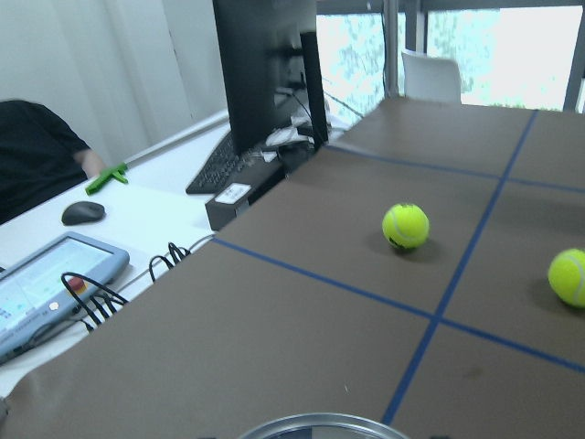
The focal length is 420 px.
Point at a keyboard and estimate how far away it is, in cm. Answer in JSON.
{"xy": [224, 162], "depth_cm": 123.7}
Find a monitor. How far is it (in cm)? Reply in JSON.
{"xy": [265, 58], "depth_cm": 97.9}
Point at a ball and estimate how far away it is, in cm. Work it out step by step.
Position in the image: (405, 223)
Edges: (382, 226), (429, 226)
Size in the image = 429 - 382 = 47 px
True size: about 6.8 cm
Depth = focal length * true size / size in the image = 420 * 6.8 / 47 = 60.8 cm
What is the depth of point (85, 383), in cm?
51.1
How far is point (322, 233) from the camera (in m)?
0.724
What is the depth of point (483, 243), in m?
0.652
